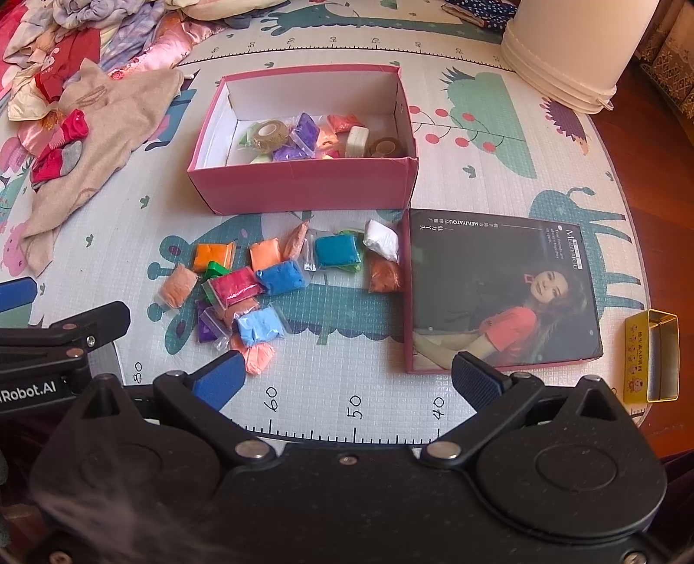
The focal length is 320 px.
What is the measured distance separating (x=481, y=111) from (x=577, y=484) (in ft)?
2.122

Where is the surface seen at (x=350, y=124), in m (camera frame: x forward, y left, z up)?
(0.478, -0.002, 0.252)

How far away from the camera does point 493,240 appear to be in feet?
1.302

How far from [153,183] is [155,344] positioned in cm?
28.6

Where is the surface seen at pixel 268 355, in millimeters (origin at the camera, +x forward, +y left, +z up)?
(375, 97, -90)

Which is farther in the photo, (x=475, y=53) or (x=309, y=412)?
(x=475, y=53)

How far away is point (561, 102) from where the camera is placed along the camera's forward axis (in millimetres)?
549

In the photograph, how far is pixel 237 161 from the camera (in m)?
0.477

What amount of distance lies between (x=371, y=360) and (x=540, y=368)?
23.3 centimetres

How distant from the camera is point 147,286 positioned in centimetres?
41.5

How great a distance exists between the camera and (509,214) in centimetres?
45.0

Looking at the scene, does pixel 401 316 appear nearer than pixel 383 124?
Yes

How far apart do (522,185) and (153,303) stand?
0.609 m

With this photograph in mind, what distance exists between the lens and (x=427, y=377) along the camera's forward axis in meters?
0.374

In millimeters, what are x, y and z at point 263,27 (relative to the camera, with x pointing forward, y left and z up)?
(653, 232, 686)

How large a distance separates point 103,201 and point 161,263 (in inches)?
9.01

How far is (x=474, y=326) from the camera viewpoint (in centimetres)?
36.0

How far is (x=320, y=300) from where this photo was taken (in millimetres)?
407

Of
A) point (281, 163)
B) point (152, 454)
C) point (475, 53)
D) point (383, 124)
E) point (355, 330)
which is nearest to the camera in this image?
point (152, 454)

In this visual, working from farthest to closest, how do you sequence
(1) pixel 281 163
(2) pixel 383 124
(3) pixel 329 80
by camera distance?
(2) pixel 383 124 → (3) pixel 329 80 → (1) pixel 281 163

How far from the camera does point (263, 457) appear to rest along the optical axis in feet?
0.179

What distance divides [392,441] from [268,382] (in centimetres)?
16.6

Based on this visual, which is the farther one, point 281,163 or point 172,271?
point 172,271
